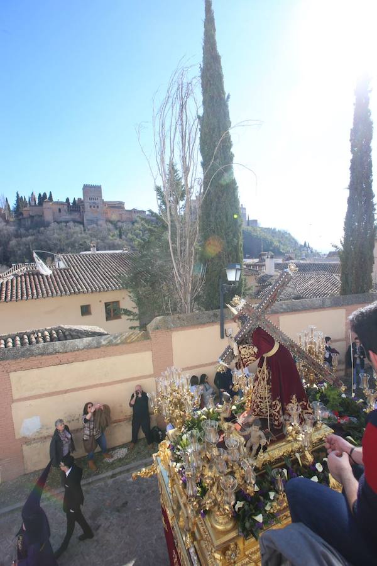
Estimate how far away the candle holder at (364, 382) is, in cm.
382.2
